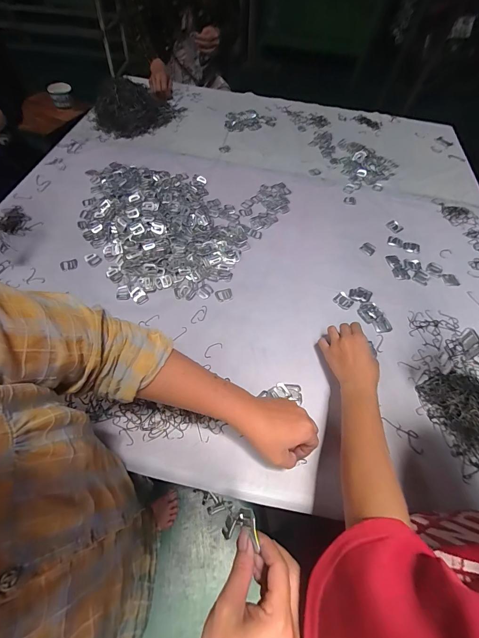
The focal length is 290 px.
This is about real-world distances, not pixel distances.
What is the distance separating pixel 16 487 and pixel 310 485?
0.370 m

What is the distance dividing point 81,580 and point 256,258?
1.779 feet

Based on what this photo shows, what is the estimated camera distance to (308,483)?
1.468ft

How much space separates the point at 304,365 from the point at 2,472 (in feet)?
1.433

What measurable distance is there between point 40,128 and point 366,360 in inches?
57.18

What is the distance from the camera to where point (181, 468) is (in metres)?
0.433

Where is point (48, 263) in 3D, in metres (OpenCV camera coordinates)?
(-0.387, -0.114, 0.562)

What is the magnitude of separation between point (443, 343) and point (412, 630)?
513mm

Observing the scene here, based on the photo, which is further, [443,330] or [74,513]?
[443,330]

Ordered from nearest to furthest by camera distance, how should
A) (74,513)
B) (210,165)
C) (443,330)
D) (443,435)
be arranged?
(74,513) < (443,435) < (443,330) < (210,165)

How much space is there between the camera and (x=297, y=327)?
569 mm

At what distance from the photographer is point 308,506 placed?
431mm

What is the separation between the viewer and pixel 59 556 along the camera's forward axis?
22.1 cm

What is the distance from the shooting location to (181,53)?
102.6cm

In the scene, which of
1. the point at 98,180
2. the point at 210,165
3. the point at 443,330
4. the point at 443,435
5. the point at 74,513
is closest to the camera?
the point at 74,513

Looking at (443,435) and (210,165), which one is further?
(210,165)

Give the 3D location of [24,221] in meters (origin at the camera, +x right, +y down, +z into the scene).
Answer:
(-0.483, -0.222, 0.613)

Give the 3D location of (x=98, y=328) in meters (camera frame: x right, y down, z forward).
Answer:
(-0.149, 0.008, 0.300)

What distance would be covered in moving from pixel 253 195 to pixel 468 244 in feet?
1.762

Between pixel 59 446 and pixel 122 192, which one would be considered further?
pixel 122 192

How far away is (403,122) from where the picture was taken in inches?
39.82

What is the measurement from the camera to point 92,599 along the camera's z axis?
0.245 meters

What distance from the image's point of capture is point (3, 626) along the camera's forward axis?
0.589 feet
